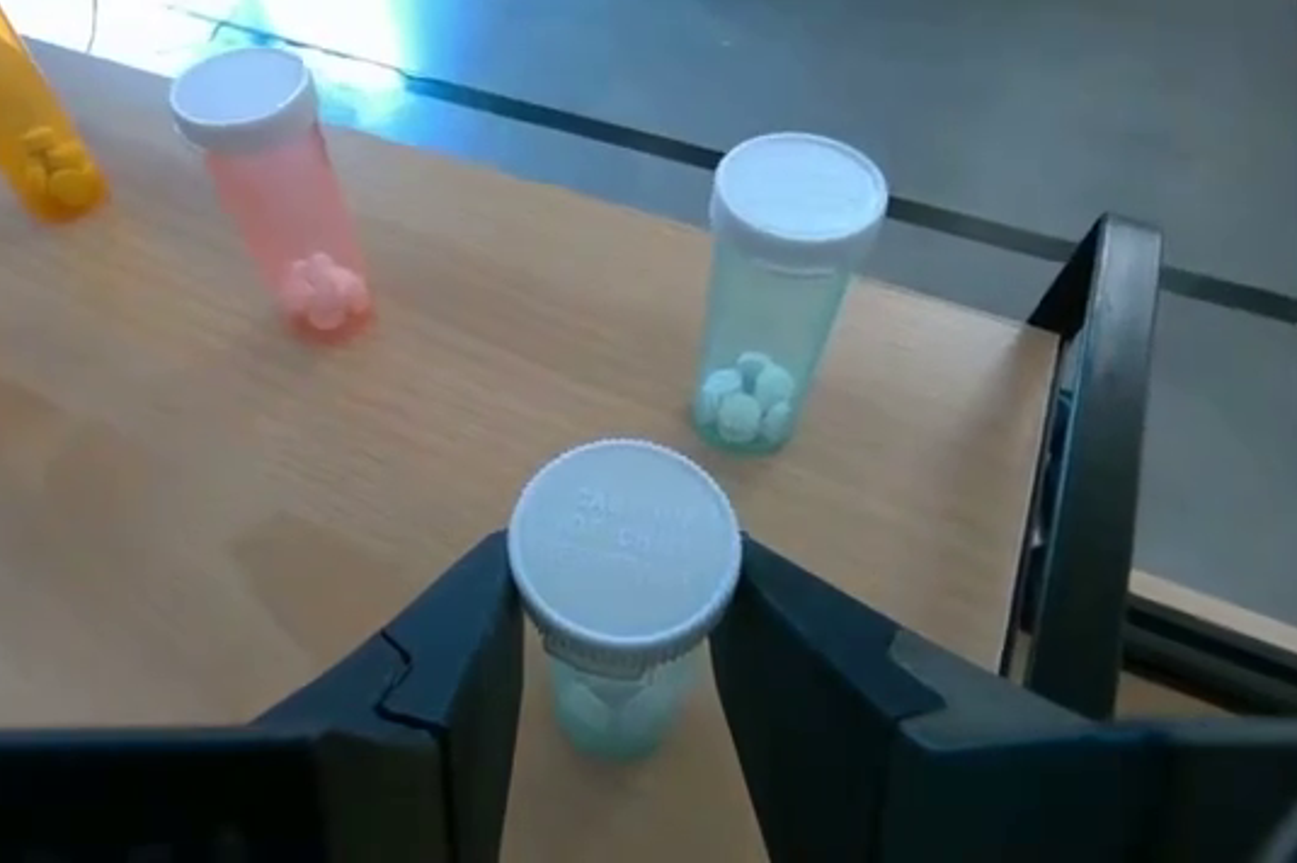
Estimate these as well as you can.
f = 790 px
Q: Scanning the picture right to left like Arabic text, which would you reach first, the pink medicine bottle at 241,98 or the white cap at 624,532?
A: The white cap.
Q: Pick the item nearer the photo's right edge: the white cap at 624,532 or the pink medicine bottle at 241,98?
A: The white cap.
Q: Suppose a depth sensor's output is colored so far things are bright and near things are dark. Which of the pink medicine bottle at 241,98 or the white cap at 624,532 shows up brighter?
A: The pink medicine bottle.
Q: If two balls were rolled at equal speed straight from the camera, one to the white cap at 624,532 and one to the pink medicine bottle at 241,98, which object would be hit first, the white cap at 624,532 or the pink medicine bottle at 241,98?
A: The white cap.
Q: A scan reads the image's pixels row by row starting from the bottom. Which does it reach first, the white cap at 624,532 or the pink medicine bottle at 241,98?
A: The white cap.
